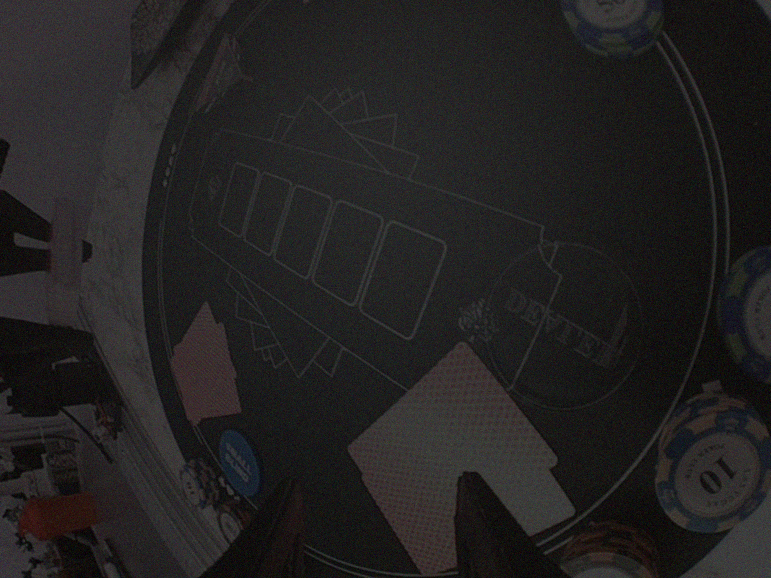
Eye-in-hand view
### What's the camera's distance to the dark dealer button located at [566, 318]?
13.8 centimetres

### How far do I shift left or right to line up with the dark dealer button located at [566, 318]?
Right 6.8 centimetres

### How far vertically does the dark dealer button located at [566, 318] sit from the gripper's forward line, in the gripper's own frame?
Up 1.7 centimetres

